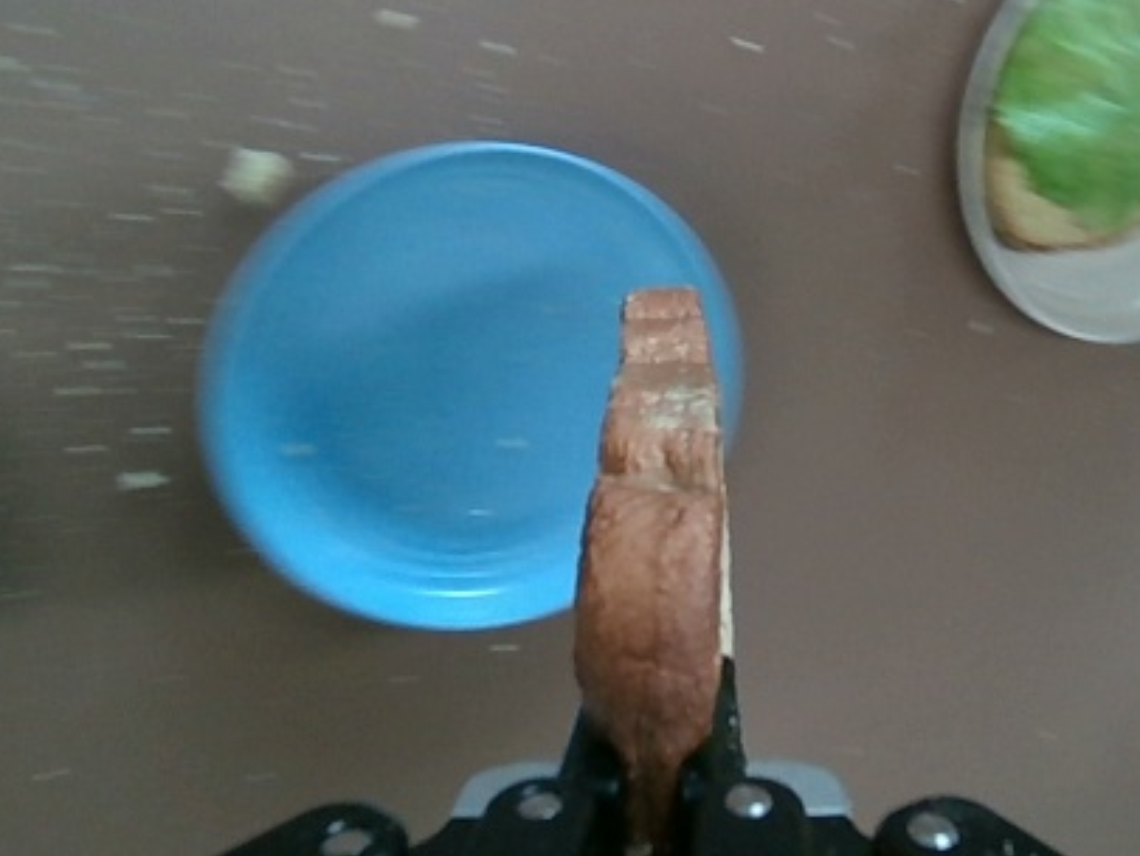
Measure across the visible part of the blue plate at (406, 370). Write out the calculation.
Real size ≈ 19.7 cm
Edges: (278, 566), (638, 187)
Apparent size = √((638 - 278)² + (566 - 187)²) = 523 px
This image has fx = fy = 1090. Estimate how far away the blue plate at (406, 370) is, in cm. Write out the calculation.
Distance from the camera = focal length · real size / apparent size = 1090 · 19.7 / 523 = 41.1 cm
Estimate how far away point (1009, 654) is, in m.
0.591
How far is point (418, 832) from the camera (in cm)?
48.7
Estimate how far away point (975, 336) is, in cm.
52.8
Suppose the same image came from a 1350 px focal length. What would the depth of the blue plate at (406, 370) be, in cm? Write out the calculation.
Distance from the camera = focal length · real size / apparent size = 1350 · 19.7 / 523 = 50.9 cm
